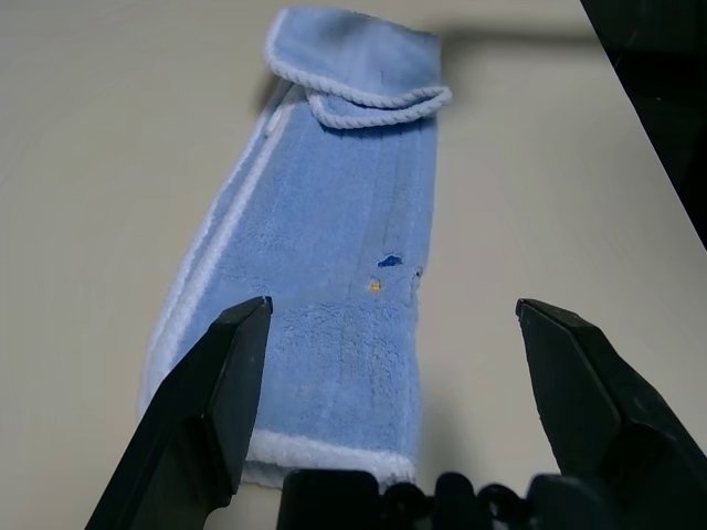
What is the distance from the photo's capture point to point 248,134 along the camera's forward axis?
0.27 m

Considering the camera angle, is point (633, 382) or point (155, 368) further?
point (155, 368)

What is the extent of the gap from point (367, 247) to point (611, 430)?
139 mm

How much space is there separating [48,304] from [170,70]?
0.21m

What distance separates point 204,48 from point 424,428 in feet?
1.10

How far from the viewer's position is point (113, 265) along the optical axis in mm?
207

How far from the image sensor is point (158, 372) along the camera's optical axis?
6.57 inches

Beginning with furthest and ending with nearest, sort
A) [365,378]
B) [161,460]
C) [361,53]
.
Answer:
[361,53], [365,378], [161,460]

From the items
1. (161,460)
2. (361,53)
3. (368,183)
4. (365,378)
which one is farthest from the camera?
(361,53)

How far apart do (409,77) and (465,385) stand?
0.23m

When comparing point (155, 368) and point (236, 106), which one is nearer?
point (155, 368)

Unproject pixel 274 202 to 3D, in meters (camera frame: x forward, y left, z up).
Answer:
(0.225, 0.040, 0.034)

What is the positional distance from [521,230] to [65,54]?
1.189ft

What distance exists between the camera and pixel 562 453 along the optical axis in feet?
0.30

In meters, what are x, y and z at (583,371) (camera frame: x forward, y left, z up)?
(0.086, -0.046, -0.021)

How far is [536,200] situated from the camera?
0.24 m

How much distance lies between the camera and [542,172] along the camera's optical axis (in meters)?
0.26

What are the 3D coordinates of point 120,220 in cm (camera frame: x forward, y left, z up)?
(22.5, 12.0, 2.5)

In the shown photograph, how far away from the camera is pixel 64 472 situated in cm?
14.9

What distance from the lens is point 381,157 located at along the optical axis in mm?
255

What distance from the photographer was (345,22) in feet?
1.15

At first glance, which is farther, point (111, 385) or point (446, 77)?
point (446, 77)

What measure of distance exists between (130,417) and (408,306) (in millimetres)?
113
